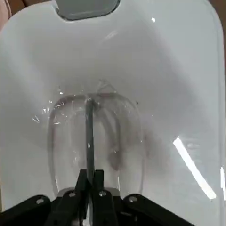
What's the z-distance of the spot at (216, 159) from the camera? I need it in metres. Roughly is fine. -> From where the picture was taken, the spot at (216, 159) is about 0.17 m away.
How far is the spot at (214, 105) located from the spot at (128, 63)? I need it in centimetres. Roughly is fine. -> The 3D distance between the spot at (214, 105) and the spot at (128, 63) comes to 9 cm.
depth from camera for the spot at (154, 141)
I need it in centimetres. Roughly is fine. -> The distance from the camera to the spot at (154, 141) is 18 cm.
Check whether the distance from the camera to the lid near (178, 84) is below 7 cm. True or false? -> False
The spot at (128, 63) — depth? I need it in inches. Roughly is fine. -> Seen from the camera, the spot at (128, 63) lies at a depth of 7 in.
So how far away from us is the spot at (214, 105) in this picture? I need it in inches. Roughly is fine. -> Relative to the camera, the spot at (214, 105) sits at a depth of 6 in.
